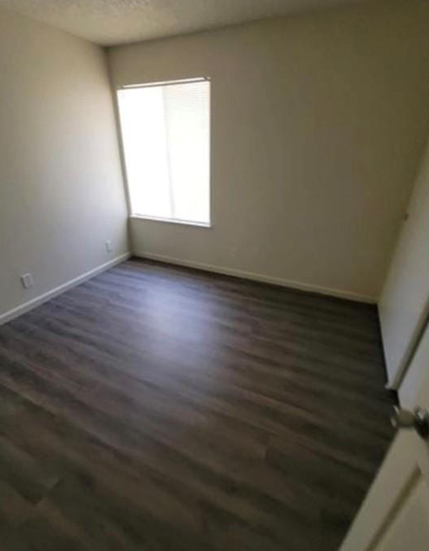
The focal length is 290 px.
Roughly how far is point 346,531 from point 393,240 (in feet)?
6.61

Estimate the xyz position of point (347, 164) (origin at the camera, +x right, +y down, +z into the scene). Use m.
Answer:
(1.07, -0.90, 2.33)

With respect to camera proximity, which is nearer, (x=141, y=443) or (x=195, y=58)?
(x=141, y=443)

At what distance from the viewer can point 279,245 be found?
9.35 feet

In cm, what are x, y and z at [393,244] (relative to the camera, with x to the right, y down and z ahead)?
(147, -26, 243)

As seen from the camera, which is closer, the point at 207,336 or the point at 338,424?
the point at 338,424

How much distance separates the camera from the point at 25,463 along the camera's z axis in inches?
56.0

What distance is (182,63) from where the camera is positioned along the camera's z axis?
8.26ft

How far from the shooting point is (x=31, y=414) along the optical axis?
167 centimetres

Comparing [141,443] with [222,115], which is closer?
[141,443]

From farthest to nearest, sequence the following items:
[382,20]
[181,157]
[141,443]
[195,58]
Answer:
[181,157] → [195,58] → [382,20] → [141,443]

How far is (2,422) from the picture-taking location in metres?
1.62

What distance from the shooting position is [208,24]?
7.29ft

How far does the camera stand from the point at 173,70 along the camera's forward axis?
2.58 metres

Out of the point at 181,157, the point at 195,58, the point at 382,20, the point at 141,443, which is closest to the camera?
the point at 141,443

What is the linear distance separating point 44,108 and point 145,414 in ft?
8.25

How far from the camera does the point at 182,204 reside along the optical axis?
10.4ft

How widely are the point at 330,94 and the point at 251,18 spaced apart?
84cm

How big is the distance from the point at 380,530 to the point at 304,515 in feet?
1.73

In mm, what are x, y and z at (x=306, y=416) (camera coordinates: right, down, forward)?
(513, 786, 1670)

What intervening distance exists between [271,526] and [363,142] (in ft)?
8.08

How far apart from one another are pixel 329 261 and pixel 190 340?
1.48 metres

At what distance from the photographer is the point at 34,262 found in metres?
2.56
